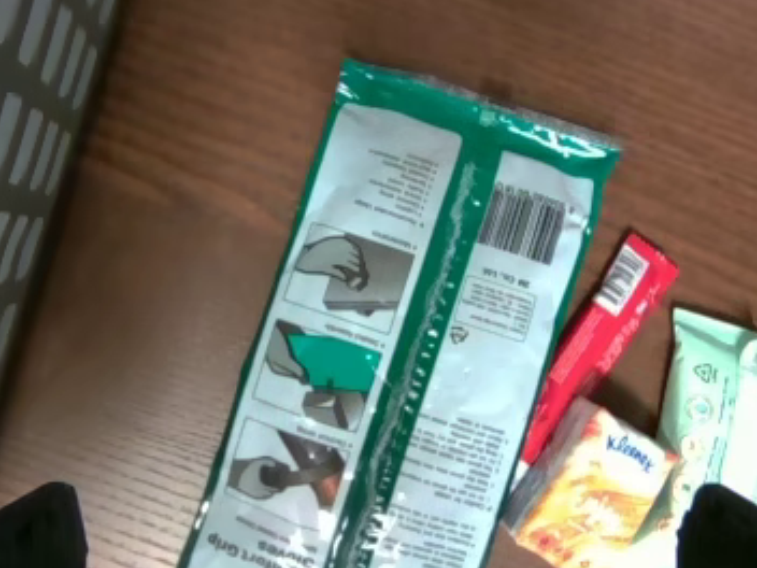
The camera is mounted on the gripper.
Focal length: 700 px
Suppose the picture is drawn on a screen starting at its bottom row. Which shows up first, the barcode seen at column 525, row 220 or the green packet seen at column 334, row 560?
The green packet
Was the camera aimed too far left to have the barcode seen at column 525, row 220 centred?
Yes
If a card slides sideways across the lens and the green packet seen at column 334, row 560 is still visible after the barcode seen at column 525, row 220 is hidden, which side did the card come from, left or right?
Right
